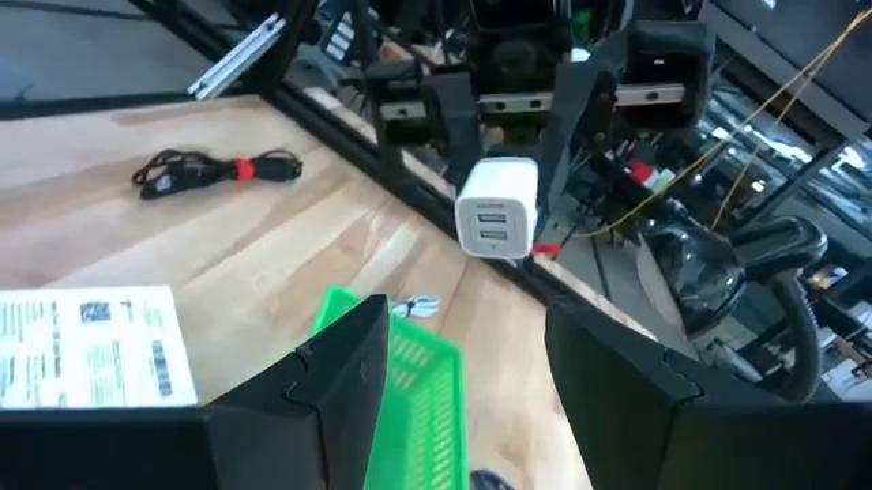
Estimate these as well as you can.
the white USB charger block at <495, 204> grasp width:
0.033 meters.
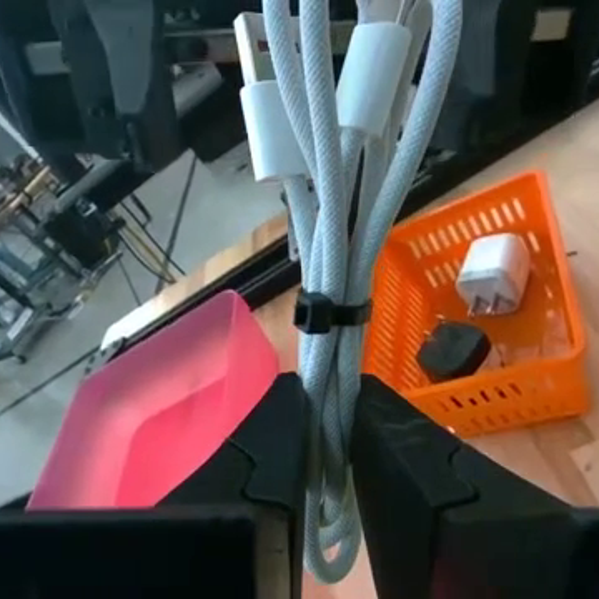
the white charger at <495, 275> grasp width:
0.040 meters.
